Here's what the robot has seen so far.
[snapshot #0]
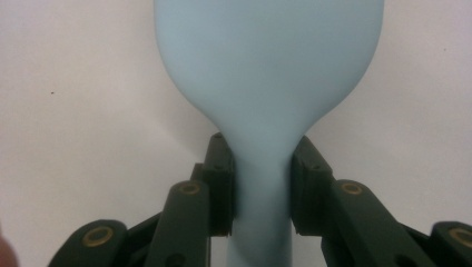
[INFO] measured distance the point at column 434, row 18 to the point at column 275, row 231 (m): 0.17
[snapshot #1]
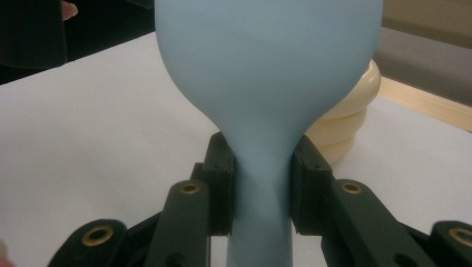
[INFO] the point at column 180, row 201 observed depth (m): 0.06
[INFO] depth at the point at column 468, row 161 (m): 0.26
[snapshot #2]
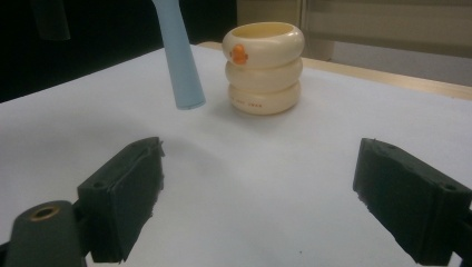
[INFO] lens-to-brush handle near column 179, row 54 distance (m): 0.23
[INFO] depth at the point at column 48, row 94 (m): 0.45
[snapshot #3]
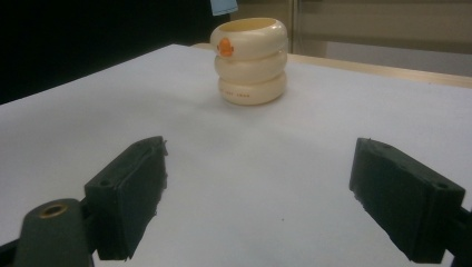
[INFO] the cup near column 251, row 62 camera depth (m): 0.30
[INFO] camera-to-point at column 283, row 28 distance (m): 0.31
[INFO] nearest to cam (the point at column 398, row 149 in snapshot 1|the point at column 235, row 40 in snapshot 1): point at column 235, row 40 in snapshot 1
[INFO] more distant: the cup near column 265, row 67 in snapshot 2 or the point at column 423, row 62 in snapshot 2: point at column 423, row 62 in snapshot 2
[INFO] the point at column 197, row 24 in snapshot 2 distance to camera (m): 1.04
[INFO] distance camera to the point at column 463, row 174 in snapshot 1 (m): 0.24
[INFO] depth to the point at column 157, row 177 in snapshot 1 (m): 0.24
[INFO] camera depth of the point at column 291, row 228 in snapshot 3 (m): 0.18
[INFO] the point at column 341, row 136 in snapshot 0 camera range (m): 0.15
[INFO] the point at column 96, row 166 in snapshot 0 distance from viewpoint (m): 0.15
